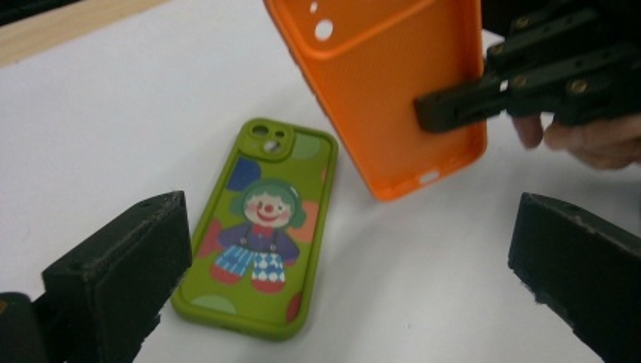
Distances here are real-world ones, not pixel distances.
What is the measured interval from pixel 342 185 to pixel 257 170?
0.207 ft

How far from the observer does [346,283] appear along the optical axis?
0.200 m

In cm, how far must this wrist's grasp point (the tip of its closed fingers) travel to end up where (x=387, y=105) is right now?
7.2

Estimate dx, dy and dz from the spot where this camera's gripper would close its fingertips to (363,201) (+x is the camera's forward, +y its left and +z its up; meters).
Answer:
(0.125, -0.022, -0.007)

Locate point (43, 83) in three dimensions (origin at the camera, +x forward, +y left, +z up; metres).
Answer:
(0.264, 0.225, 0.079)

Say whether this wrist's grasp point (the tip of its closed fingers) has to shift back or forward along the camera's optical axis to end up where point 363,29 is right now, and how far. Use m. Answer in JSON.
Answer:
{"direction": "forward", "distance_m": 0.020}

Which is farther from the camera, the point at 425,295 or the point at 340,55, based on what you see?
the point at 425,295

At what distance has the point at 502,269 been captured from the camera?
0.723 ft

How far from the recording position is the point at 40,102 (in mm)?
252

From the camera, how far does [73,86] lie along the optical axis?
0.877 feet

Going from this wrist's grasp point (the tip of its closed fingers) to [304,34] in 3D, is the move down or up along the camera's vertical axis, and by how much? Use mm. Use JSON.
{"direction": "up", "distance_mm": 66}

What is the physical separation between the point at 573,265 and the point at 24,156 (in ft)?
0.986

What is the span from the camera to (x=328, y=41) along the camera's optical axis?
0.133m

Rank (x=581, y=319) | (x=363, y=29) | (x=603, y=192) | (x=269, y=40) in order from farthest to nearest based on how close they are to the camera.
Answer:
(x=269, y=40), (x=603, y=192), (x=363, y=29), (x=581, y=319)

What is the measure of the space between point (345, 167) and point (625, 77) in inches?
6.46

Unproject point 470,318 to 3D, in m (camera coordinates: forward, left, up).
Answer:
(0.198, -0.091, -0.083)

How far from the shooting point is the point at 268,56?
0.327m

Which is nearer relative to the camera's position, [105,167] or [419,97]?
[419,97]

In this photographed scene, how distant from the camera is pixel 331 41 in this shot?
134mm

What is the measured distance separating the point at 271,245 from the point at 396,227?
89mm

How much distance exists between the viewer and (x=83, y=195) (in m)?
0.211

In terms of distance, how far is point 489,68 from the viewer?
17.4 cm

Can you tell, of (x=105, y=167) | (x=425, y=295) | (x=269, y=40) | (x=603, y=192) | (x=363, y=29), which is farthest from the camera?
(x=269, y=40)

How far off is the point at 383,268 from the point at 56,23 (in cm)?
41.8

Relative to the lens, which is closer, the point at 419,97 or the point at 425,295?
the point at 419,97

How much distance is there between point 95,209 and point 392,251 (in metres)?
0.192

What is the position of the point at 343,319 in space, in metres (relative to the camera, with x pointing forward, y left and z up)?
(0.187, -0.013, -0.079)
